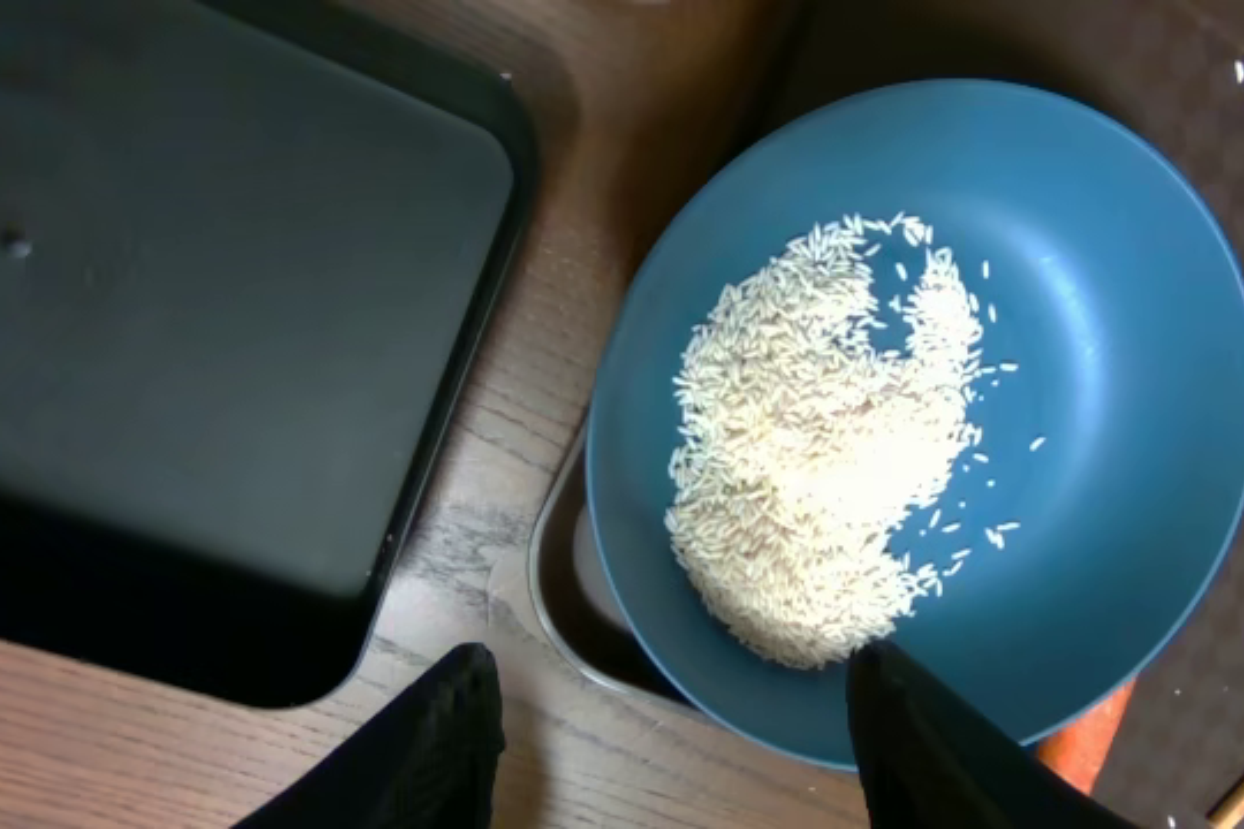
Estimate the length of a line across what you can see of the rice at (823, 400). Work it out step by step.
True size ≈ 14.9 cm
Edges: (807, 667), (835, 221)
Size in pixels = √((835 − 807)² + (667 − 221)²) = 447 px
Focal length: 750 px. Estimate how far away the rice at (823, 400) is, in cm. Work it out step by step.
Depth = focal length × true size / size in pixels = 750 × 14.9 / 447 = 25.0 cm
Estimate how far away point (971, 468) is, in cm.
26.0
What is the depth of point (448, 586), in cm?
25.1
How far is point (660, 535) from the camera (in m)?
0.240
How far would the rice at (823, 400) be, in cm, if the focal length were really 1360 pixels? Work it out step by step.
Depth = focal length × true size / size in pixels = 1360 × 14.9 / 447 = 45.3 cm
